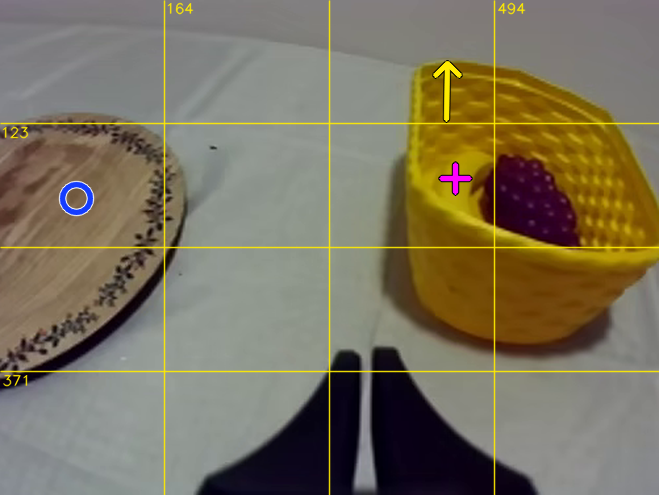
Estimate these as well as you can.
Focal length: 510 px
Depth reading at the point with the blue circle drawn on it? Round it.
39 centimetres
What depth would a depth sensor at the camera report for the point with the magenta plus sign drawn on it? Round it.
41 centimetres
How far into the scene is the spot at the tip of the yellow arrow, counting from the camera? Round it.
39 centimetres
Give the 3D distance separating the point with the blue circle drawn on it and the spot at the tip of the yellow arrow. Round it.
33 centimetres
